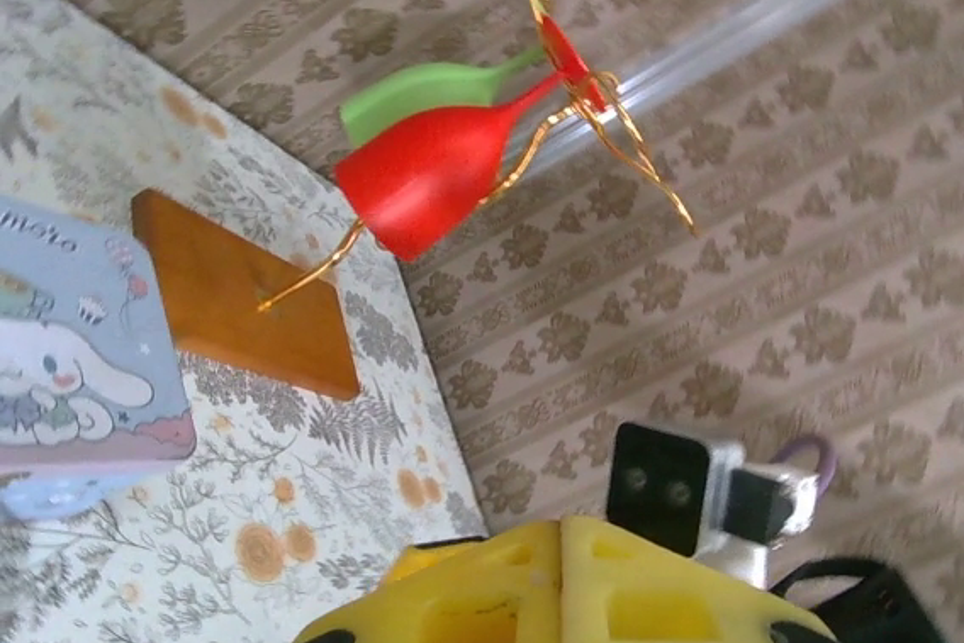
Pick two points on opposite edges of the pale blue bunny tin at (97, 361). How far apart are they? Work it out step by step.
Real size ≈ 13.5 cm
Edges: (97, 226), (97, 501)
Apparent size = 501 - 226 = 275 px
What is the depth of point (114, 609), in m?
0.325
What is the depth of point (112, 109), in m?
0.507
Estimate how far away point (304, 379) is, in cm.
54.7
